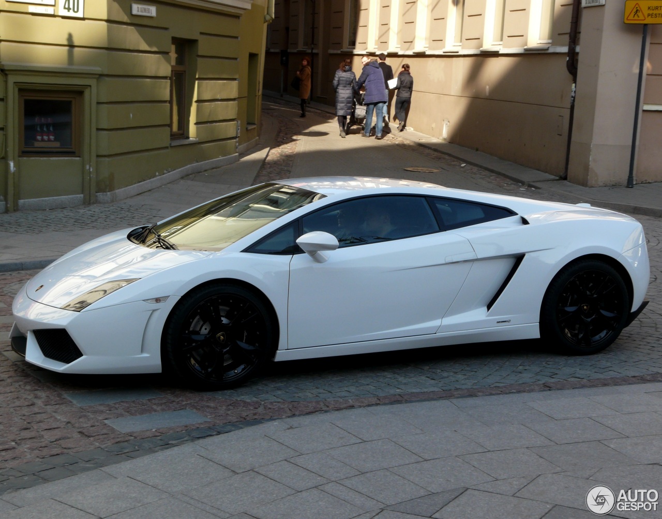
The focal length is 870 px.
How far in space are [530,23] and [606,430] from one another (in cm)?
1555

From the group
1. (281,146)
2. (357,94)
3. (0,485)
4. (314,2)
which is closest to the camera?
(0,485)

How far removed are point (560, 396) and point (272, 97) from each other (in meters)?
32.7

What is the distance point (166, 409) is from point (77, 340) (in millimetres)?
644

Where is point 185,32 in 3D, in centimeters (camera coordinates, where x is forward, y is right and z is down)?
(1542, -259, -404)

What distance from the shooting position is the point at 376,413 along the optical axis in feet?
15.8

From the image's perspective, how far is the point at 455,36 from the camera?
926 inches

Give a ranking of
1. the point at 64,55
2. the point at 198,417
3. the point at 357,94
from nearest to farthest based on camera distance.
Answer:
the point at 198,417, the point at 64,55, the point at 357,94

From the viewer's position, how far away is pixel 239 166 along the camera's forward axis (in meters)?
17.7

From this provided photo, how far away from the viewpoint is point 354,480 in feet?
12.7

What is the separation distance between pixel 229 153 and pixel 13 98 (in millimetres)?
6288

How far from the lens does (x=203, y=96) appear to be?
16406 mm

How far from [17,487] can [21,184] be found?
9584mm

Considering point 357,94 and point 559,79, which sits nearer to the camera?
point 559,79

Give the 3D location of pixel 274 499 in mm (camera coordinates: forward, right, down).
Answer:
(3674, -238, 1018)

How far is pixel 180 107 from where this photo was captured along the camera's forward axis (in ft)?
53.3

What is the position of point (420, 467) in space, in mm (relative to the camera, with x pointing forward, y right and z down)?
(4039, 416, 970)

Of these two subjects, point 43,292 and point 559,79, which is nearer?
point 43,292

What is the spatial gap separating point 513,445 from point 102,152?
411 inches

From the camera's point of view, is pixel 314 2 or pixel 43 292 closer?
pixel 43 292

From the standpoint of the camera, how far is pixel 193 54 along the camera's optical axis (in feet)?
52.6

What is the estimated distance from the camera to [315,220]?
561 cm

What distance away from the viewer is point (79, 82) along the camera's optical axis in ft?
42.3
